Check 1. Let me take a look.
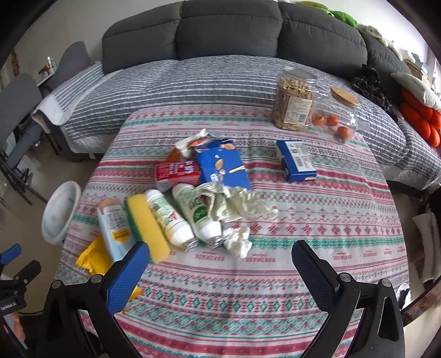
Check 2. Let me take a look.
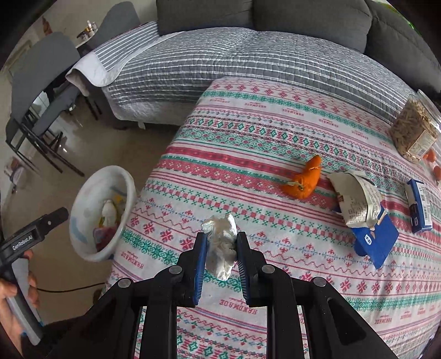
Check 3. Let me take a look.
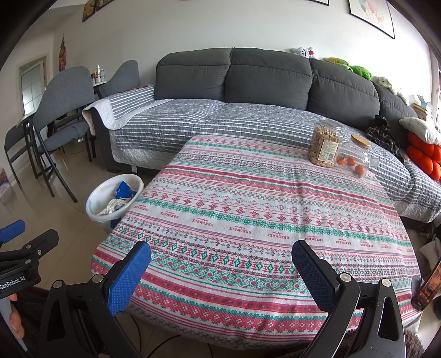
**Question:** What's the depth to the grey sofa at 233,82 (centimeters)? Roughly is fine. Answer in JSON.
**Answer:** {"value_cm": 93}

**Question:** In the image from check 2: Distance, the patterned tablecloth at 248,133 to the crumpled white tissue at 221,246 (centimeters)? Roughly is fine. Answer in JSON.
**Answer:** {"value_cm": 20}

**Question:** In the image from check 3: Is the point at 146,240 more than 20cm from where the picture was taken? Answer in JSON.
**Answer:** {"value": true}

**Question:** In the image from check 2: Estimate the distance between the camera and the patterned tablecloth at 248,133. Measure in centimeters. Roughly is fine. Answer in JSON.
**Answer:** {"value_cm": 25}

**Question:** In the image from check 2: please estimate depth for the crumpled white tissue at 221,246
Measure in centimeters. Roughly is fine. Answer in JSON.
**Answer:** {"value_cm": 11}

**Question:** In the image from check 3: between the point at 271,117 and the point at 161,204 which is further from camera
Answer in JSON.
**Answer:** {"value": "point at 271,117"}

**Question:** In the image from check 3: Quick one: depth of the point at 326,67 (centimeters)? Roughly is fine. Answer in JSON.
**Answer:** {"value_cm": 75}

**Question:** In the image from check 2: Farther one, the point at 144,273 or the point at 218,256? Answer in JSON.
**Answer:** {"value": "point at 144,273"}

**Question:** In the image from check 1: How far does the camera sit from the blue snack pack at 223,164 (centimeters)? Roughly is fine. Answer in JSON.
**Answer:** {"value_cm": 26}

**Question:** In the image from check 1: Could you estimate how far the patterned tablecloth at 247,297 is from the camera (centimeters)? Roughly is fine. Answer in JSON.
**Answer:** {"value_cm": 19}

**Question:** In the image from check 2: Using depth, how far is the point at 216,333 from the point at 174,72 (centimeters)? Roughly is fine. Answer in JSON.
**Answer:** {"value_cm": 57}

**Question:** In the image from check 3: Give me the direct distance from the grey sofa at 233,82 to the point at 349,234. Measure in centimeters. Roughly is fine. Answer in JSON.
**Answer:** {"value_cm": 106}

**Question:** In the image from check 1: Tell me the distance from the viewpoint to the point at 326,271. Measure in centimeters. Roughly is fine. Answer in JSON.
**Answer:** {"value_cm": 7}

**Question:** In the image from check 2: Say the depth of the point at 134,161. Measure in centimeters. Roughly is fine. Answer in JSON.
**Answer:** {"value_cm": 70}

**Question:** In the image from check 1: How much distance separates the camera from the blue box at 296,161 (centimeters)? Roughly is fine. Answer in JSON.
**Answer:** {"value_cm": 28}

